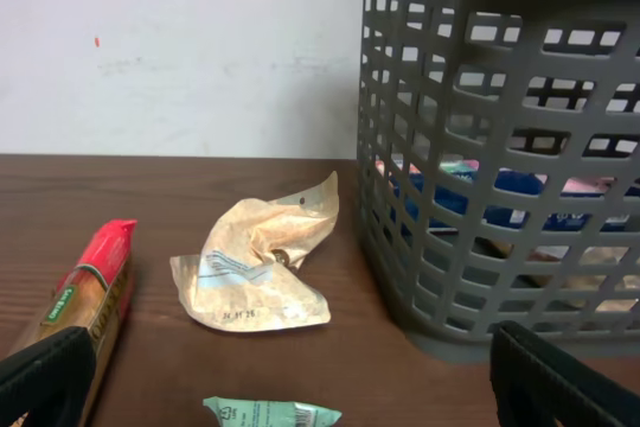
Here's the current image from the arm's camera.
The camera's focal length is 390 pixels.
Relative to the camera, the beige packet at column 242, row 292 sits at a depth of 30.1 centimetres.
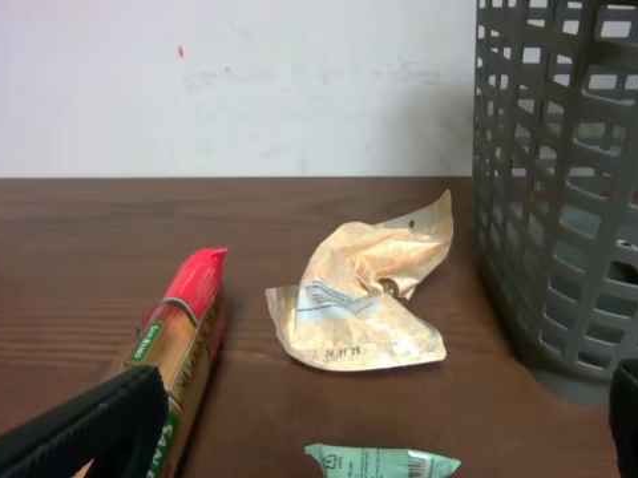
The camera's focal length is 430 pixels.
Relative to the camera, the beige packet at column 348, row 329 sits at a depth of 30.1 centimetres.
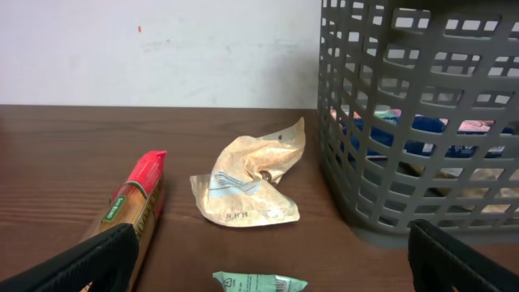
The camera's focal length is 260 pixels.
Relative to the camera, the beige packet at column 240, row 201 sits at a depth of 30.0 centimetres.
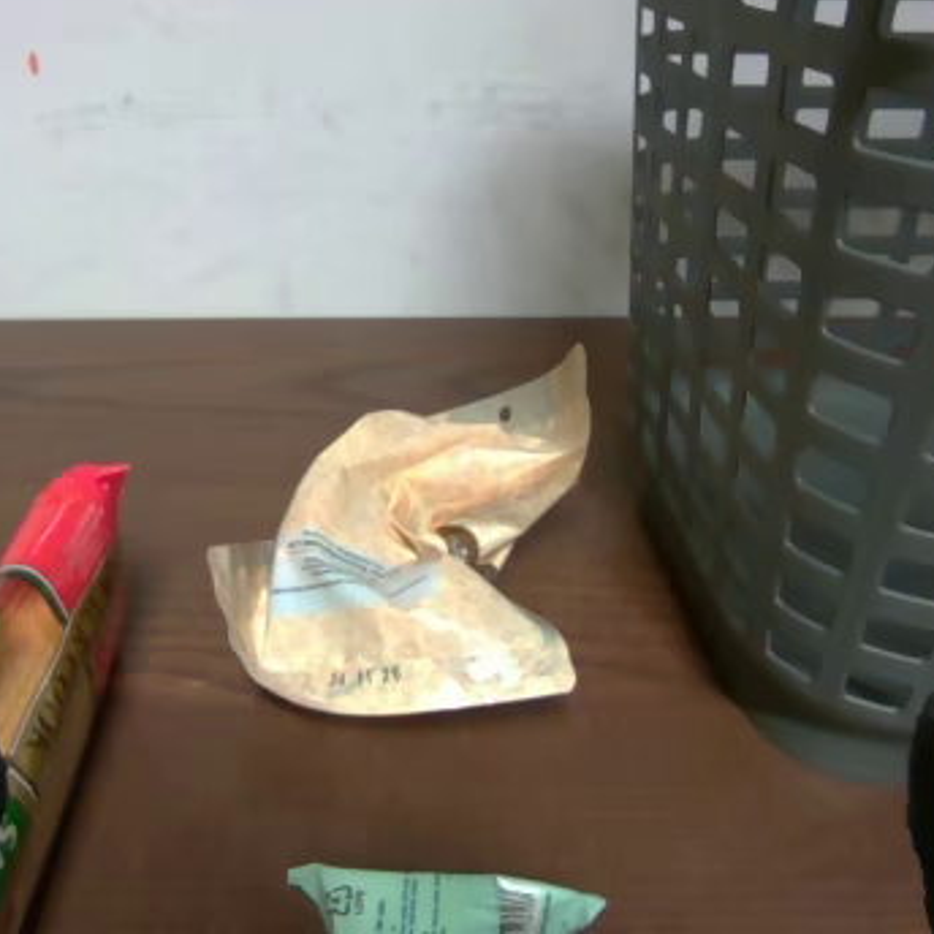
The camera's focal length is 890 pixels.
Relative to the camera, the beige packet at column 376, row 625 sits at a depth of 30.1 centimetres.
